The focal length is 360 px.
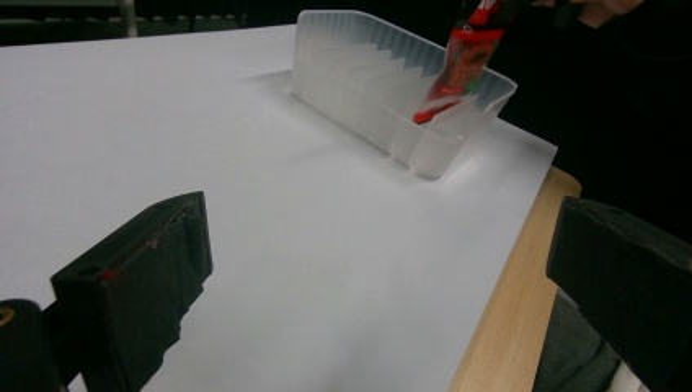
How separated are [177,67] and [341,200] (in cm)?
27.0

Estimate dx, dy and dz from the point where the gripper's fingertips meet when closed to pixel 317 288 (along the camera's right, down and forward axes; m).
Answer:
(-0.028, 0.053, 0.118)

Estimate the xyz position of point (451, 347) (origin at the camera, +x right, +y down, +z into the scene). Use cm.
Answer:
(6.6, 9.5, 22.4)

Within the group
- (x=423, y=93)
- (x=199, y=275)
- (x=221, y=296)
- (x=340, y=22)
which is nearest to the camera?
(x=199, y=275)

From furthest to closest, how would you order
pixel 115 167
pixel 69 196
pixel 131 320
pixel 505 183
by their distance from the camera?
1. pixel 505 183
2. pixel 115 167
3. pixel 69 196
4. pixel 131 320

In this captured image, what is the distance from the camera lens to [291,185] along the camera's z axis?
303mm

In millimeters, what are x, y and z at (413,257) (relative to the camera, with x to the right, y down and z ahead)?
(53, 48, 277)

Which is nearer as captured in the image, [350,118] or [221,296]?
[221,296]

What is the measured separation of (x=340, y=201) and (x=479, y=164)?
0.676 ft

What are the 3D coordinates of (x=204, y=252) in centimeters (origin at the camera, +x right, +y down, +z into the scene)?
(-3.3, 1.3, 8.4)

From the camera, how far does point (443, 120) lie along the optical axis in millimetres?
348

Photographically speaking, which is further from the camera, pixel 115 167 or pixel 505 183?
pixel 505 183

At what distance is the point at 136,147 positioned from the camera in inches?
11.36

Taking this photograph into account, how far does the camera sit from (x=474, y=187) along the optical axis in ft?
1.248

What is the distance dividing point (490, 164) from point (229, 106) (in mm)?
309

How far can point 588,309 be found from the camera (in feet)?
0.251

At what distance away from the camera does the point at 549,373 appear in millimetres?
280

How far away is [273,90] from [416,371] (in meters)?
0.348

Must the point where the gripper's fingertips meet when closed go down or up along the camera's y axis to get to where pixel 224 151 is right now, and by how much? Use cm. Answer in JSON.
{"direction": "up", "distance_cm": 4.8}

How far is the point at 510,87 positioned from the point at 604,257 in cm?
36.8

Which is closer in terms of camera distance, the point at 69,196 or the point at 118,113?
the point at 69,196

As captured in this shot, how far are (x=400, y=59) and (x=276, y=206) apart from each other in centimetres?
28.6

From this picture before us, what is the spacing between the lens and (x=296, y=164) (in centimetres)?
32.8

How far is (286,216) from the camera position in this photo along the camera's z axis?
0.898ft

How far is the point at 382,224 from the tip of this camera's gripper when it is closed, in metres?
0.185

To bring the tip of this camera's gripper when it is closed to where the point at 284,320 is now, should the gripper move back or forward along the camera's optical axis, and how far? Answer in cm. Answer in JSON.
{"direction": "forward", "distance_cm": 9.5}

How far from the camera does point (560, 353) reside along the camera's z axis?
29.6 cm
